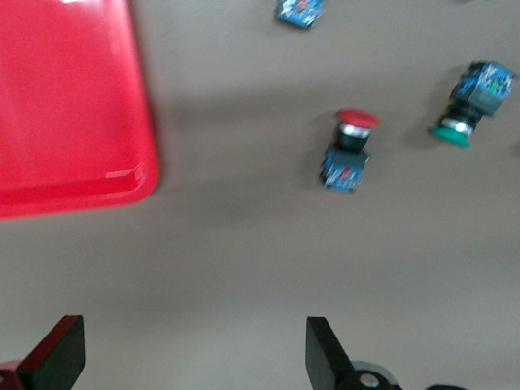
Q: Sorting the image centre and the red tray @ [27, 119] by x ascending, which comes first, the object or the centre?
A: The object.
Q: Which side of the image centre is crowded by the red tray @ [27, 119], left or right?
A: Left.
